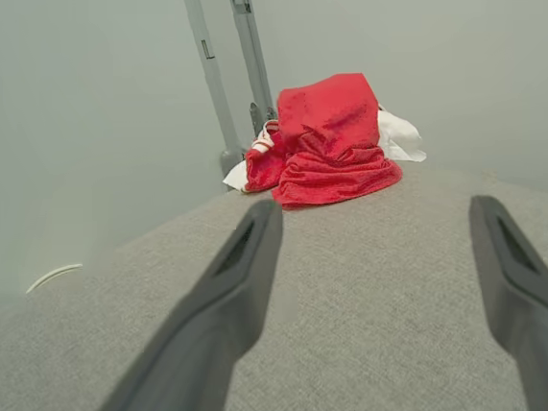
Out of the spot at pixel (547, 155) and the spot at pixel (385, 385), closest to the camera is the spot at pixel (385, 385).
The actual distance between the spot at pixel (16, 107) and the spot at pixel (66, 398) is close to 58.3 cm.
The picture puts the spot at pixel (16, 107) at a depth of 77.2 cm.
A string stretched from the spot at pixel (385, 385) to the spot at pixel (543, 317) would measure 19.8 cm.
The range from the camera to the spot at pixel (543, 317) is 7.3 cm.
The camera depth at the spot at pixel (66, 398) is 32.2 cm.
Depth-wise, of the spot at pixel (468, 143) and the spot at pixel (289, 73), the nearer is the spot at pixel (468, 143).
